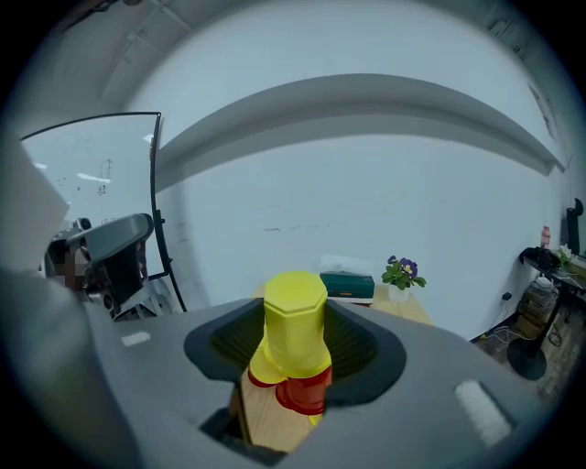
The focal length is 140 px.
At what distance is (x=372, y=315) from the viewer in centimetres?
7.4

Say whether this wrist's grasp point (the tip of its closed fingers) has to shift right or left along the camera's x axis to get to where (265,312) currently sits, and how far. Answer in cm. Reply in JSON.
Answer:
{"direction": "left", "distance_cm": 1.8}

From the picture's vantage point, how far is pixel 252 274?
633mm

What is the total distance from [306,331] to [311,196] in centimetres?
47.9

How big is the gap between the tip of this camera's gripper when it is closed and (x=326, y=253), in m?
0.451

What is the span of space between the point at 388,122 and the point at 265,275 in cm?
84.4

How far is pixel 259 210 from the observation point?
0.575 metres

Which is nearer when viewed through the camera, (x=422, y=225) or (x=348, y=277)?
(x=348, y=277)

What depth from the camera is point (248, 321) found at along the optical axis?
8.3 cm

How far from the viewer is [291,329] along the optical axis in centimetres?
9.3

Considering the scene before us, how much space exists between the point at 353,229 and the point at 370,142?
1.134 ft

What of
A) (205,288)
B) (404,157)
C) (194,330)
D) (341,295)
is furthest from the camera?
(205,288)

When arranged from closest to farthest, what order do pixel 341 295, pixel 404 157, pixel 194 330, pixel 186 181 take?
pixel 194 330 < pixel 341 295 < pixel 404 157 < pixel 186 181

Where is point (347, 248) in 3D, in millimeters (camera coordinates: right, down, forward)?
(201, 62, 517)

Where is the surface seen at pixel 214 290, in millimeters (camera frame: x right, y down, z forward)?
(-483, 347, 719)

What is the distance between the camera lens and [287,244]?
57.0 centimetres

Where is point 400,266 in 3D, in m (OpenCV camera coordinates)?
(0.306, 0.098, 0.341)

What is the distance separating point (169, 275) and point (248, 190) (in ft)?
1.968

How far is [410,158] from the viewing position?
1.335 ft

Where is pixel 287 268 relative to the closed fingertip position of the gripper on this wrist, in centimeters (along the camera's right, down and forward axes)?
(-3.1, 10.4, 48.0)

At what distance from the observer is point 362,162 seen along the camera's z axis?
0.456m

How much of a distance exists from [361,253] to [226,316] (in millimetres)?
528

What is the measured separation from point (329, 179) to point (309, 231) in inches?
8.44

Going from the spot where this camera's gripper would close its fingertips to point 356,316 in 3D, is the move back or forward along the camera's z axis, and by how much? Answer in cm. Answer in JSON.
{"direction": "back", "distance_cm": 3.2}

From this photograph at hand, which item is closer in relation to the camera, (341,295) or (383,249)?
(341,295)

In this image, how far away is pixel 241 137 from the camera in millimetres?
542
